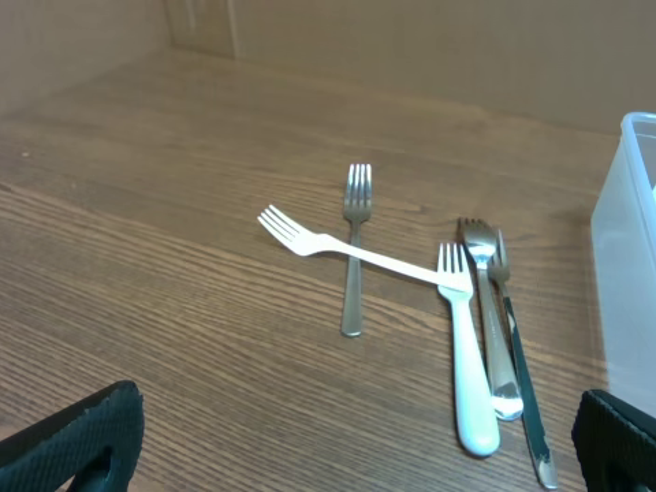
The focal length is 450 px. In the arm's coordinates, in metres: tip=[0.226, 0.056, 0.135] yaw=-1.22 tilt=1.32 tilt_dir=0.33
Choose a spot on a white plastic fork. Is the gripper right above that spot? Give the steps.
White plastic fork: at (349, 249)
Where the gripper would land: below the image
Offset right in the image ≈ 0.000 m
Offset up in the image ≈ 0.208 m
Image right, in the arm's axes = (cos(yaw), sin(yaw)) = (cos(-1.22), sin(-1.22)) = (0.344, -0.939)
Image up, in the arm's axes = (-sin(yaw), cos(yaw)) = (0.939, 0.344)
Move = offset right × image right + offset up × image up = 0.000 × (0.344, -0.939) + 0.208 × (0.939, 0.344) = (0.195, 0.072) m
New position = tip + move = (0.226, 0.056) + (0.195, 0.072) = (0.421, 0.128) m
Length of the move = √(0.195² + 0.072²) = 0.208 m
Lined up (within 0.02 m)? 0.208 ≥ 0.02, so no
